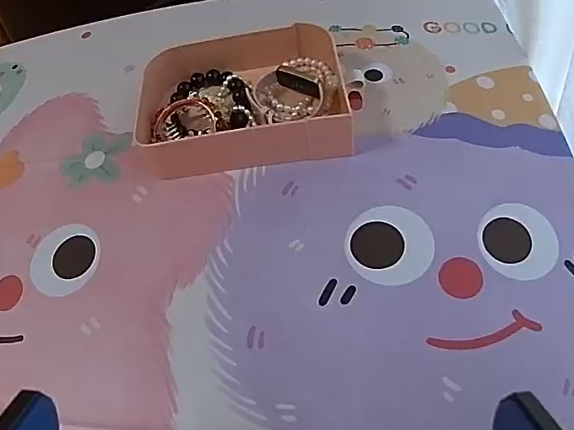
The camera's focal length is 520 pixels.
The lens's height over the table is 33.8 centimetres.
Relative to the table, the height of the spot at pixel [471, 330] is 0.0 centimetres.
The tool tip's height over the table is 20.9 centimetres.
